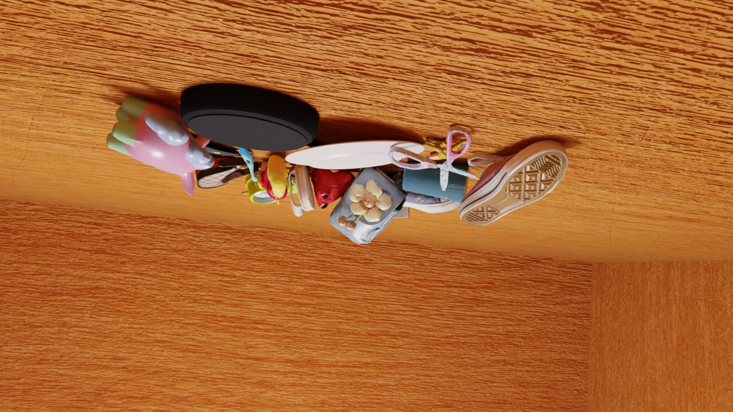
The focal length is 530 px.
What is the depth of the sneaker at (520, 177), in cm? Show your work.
Opposite edges: (459, 209), (567, 156)
Physical size across the view ≈ 20.4 cm
Size in the image = √((567 − 459)² + (209 − 156)²) = 120 px
Depth = focal length × physical size ÷ size in the image = 530 × 20.4 ÷ 120 = 90.1 cm
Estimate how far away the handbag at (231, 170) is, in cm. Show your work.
Opposite edges: (197, 185), (253, 159)
Physical size across the view ≈ 13.7 cm
Size in the image = √((253 − 197)² + (185 − 159)²) = 62 px
Depth = focal length × physical size ÷ size in the image = 530 × 13.7 ÷ 62 = 117.1 cm
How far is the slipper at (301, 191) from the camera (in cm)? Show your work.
Opposite edges: (294, 165), (302, 215)
Physical size across the view ≈ 11.4 cm
Size in the image = √((302 − 294)² + (215 − 165)²) = 51 px
Depth = focal length × physical size ÷ size in the image = 530 × 11.4 ÷ 51 = 118.5 cm
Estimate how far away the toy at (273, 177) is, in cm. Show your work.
Opposite edges: (274, 154), (274, 200)
Physical size across the view ≈ 9.8 cm
Size in the image = 200 − 154 = 46 px
Depth = focal length × physical size ÷ size in the image = 530 × 9.8 ÷ 46 = 112.9 cm
